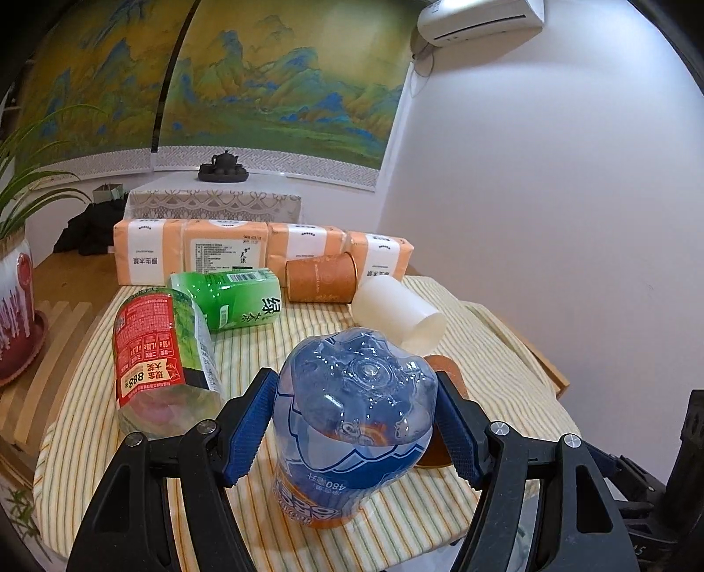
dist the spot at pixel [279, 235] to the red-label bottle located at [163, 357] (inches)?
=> My estimate is 9.8 inches.
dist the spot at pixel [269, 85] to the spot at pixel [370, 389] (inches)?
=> My estimate is 70.0 inches.
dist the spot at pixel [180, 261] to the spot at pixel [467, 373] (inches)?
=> My estimate is 15.6 inches.
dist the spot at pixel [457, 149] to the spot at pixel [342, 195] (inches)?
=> My estimate is 32.9 inches.
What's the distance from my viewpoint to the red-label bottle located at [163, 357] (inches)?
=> Somewhere near 4.9 inches.
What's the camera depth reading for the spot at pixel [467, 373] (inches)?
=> The depth is 12.2 inches.
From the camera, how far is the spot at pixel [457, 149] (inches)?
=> It's roughly 46.0 inches from the lens.
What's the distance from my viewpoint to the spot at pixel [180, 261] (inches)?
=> It's 11.8 inches away.
